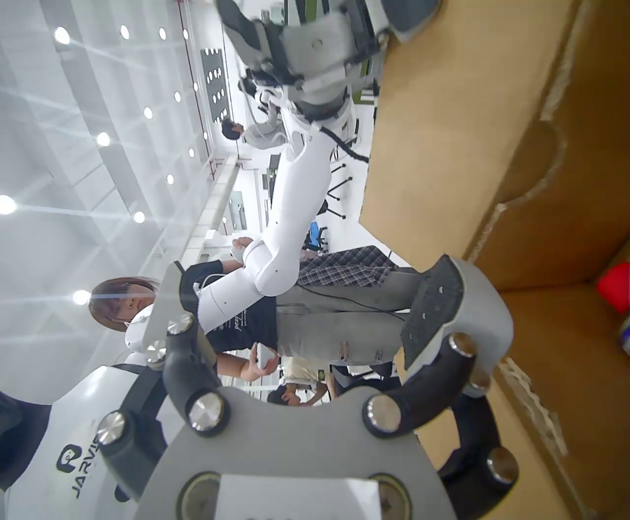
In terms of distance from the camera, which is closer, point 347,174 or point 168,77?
point 347,174

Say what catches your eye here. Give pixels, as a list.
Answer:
- box wall (443, 122)

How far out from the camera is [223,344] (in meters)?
0.694

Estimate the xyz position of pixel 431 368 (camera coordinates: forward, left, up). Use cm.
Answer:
(6.6, -3.6, -3.3)

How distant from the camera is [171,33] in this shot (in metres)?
4.646

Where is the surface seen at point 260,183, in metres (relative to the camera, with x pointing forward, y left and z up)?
(5.673, 1.155, 1.675)

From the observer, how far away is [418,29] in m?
0.144

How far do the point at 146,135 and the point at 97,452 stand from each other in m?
5.823

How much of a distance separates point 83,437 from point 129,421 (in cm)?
38.0

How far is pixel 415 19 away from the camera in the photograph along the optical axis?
0.454 ft

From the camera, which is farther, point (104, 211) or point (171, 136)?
point (171, 136)

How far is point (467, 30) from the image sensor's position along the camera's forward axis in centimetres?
12.1

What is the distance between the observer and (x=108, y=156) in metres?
3.944

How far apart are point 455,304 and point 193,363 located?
0.281ft

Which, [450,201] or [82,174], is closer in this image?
[450,201]

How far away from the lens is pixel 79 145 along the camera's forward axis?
11.642 ft

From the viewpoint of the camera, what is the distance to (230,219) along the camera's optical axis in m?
5.700

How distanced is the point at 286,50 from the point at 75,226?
5.029 meters
